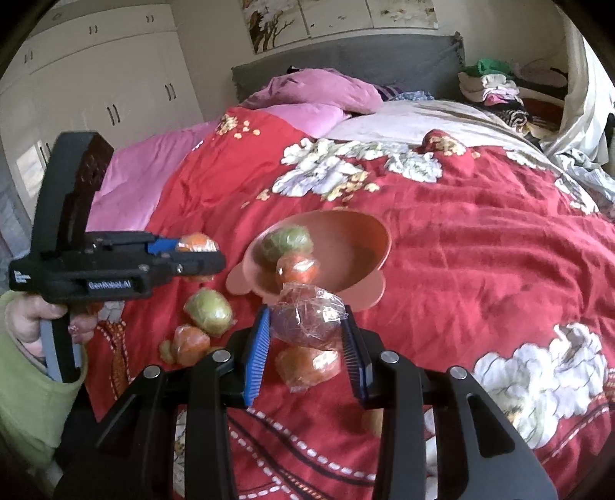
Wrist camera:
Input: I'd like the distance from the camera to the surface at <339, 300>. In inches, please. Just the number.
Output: 4
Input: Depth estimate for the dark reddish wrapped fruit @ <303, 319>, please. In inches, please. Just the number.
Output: 4
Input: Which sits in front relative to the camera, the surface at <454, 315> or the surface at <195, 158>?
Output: surface at <454, 315>
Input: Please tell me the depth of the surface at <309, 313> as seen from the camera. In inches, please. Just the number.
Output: 4
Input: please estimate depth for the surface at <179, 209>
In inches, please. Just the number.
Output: 16
